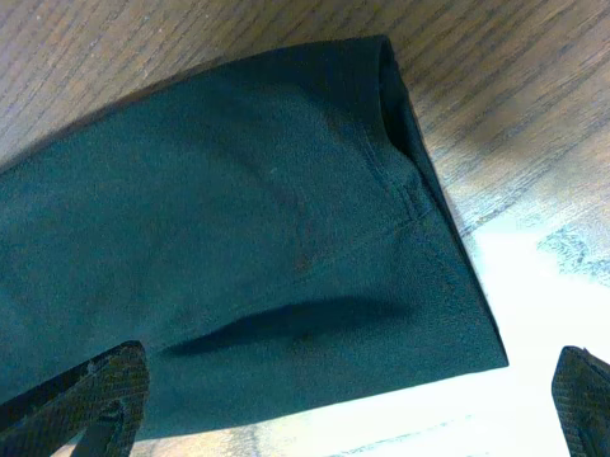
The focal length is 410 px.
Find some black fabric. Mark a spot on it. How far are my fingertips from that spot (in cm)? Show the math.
Where the fingertips would meet: at (348, 377), depth ≈ 9.5 cm
Black fabric: at (221, 230), depth ≈ 15.8 cm
Ahead = object depth - fingertip depth = 15.8 - 9.5 = 6.3 cm
Right of the fingertips ≈ -4.9 cm
Down from the fingertips ≈ -3.3 cm
Straight-line distance = √(ahead² + right² + down²) = √(6.3² + (-4.9)² + (-3.3)²) = 8.6 cm
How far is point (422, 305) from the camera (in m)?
0.152
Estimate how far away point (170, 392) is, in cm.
18.6
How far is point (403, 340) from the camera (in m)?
0.157
